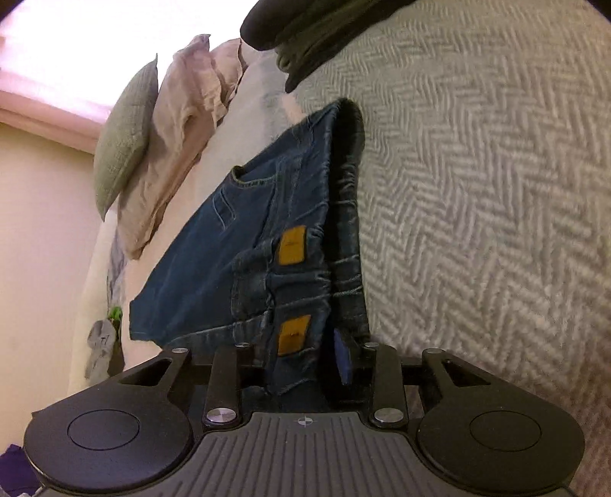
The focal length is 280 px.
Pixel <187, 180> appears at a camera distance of 25.9 in.
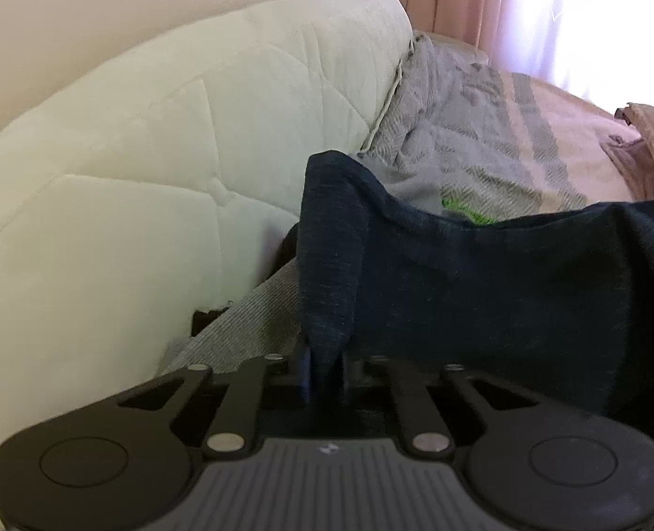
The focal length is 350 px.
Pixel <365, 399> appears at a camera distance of 3.8 in.
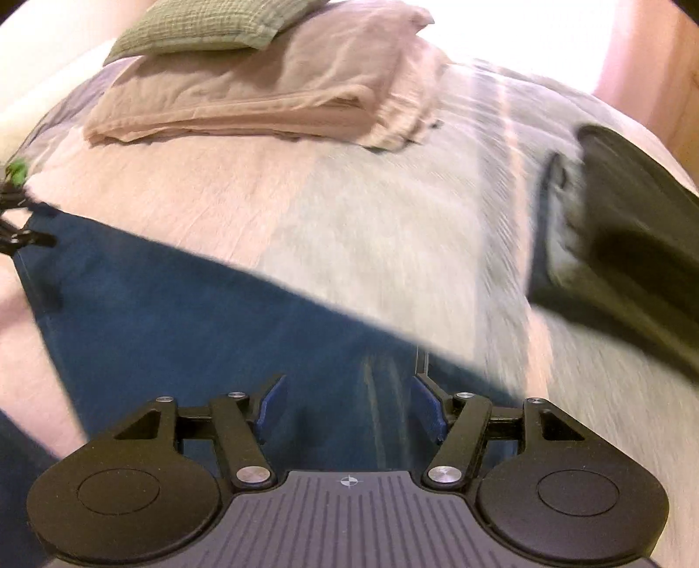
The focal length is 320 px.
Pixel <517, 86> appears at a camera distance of 22.2 in.
